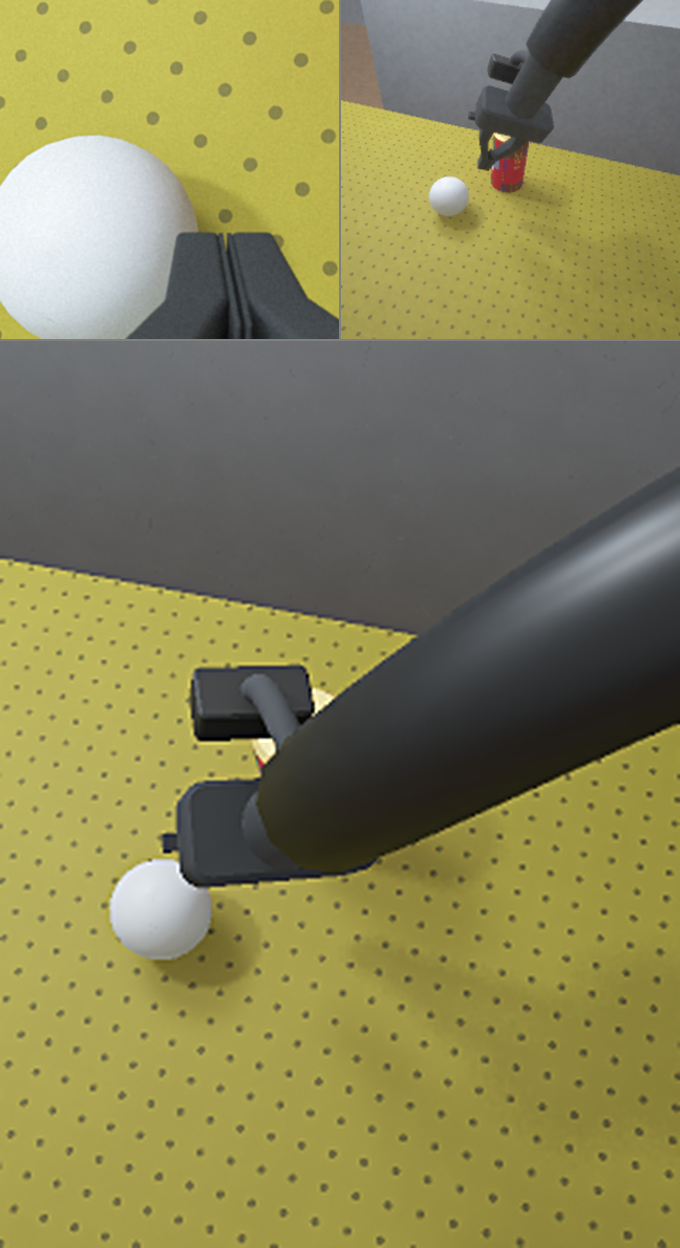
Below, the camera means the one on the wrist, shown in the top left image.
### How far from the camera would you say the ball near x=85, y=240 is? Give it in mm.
181 mm.

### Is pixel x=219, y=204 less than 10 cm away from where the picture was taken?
No.

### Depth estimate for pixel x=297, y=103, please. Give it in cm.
23.3 cm.

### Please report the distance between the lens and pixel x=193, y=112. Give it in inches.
9.6 in.

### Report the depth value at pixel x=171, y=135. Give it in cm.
24.5 cm.

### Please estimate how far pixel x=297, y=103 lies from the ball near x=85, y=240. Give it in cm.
9.4 cm.

